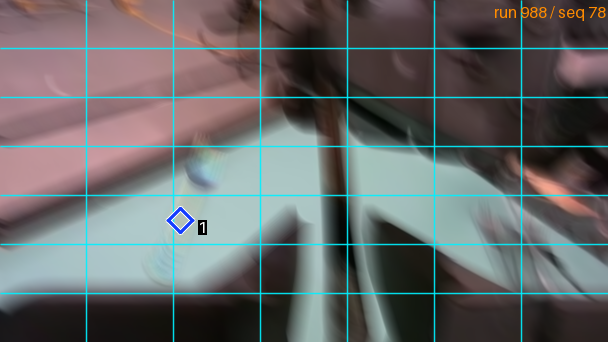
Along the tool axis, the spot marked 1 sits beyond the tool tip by 24.3 centimeters.
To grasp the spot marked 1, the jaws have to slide left.
